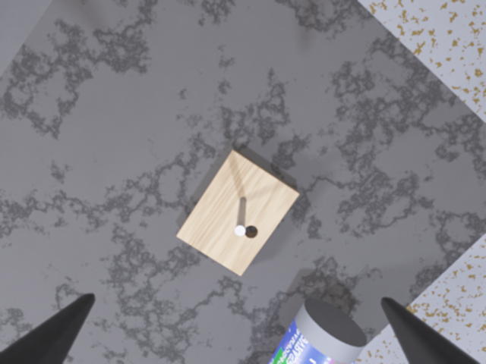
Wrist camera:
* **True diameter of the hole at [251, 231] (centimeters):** 1.1
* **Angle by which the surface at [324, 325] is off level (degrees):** 89
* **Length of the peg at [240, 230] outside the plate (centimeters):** 6.9
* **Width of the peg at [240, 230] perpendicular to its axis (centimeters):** 0.6
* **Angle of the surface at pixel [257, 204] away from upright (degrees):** 90
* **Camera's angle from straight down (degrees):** 12
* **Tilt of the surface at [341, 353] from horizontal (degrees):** 7
